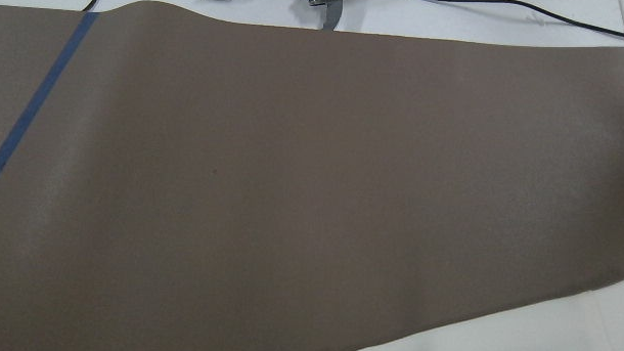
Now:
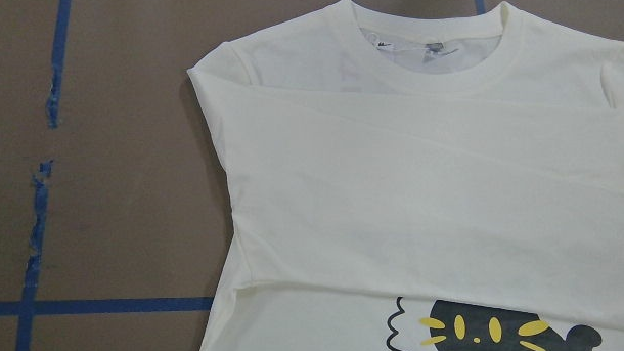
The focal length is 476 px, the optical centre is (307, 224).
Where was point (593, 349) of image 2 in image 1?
out of view
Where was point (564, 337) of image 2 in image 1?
out of view
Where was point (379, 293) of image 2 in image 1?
out of view
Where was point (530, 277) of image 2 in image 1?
out of view
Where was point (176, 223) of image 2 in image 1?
out of view
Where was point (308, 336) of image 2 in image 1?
out of view
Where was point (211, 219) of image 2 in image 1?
out of view
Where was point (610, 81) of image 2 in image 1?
out of view
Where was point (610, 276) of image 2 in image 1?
out of view
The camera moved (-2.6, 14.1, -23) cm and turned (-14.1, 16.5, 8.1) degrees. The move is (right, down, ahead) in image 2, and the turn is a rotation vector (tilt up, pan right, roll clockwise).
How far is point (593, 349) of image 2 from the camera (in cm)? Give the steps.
In image 1: out of view, so can't triangulate
Depth ≈ 39.7 cm
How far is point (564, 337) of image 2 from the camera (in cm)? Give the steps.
In image 1: out of view, so can't triangulate
Depth ≈ 39.6 cm
